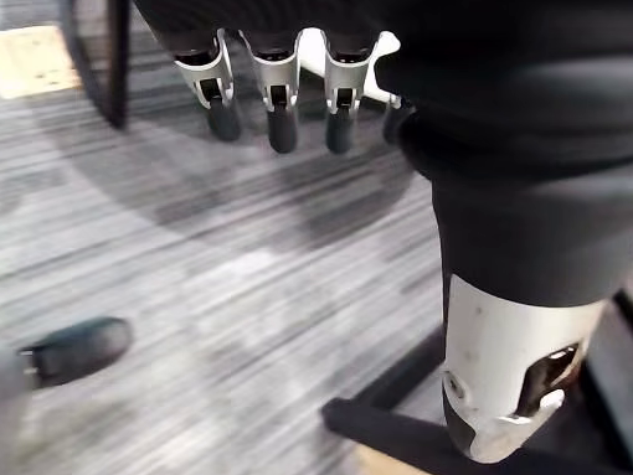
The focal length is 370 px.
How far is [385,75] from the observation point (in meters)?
0.064

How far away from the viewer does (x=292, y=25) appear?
0.273 ft

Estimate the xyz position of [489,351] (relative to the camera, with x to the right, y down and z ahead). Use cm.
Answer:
(3.5, 2.3, 7.5)

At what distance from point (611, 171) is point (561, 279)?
1.8 centimetres

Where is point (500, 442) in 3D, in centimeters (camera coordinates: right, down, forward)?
(4.6, 5.1, 9.3)

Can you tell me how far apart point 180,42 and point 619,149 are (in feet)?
0.362

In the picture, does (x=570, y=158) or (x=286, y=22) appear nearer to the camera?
(x=570, y=158)

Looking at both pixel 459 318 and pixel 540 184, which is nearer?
pixel 540 184

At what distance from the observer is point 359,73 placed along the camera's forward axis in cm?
14.6

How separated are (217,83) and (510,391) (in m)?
0.142

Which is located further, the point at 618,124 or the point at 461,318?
the point at 461,318

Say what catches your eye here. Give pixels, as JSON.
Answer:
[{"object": "streaked floor", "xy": [224, 304]}]

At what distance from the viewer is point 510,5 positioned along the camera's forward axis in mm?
43

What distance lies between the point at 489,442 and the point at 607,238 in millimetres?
63

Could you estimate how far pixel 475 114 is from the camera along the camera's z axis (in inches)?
2.01

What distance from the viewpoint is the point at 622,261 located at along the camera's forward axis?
6.0 cm

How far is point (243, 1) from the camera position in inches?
3.04

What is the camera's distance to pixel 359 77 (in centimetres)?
15.0
